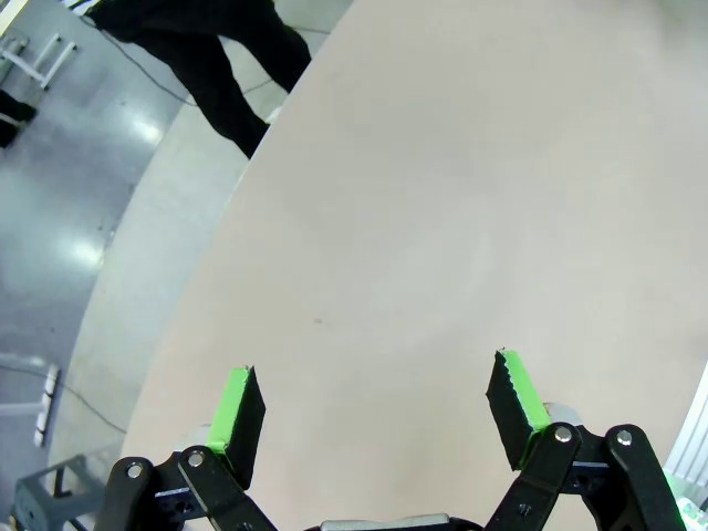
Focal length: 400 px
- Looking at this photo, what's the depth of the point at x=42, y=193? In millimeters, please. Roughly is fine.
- 1819 millimeters
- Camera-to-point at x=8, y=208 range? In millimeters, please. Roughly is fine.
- 1900 millimeters
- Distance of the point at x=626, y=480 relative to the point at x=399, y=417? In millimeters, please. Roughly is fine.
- 335 millimeters
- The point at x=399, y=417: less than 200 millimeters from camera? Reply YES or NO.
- NO
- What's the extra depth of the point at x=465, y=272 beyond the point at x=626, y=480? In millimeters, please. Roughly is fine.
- 332 millimeters
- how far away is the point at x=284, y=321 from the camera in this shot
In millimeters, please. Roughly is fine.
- 435 millimeters
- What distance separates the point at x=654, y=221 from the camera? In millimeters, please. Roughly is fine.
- 366 millimeters
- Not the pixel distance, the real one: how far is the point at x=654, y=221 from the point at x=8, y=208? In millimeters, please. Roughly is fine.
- 3036 millimeters
